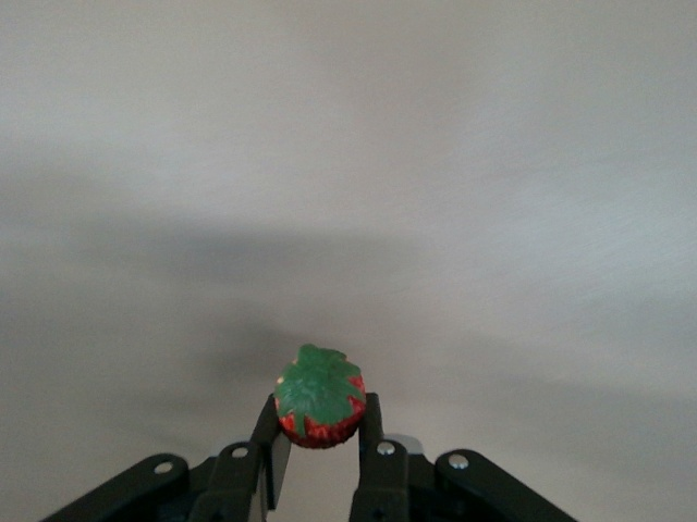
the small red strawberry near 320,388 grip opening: 3 centimetres.
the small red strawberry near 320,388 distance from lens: 13 centimetres.
